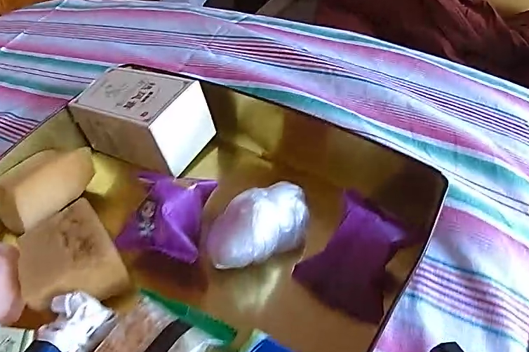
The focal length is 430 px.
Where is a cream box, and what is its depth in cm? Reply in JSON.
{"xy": [142, 120], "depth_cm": 26.6}
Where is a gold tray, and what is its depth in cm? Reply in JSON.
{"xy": [415, 212], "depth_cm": 25.2}
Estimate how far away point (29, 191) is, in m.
0.258
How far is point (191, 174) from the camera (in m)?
0.310
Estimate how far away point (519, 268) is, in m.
0.232
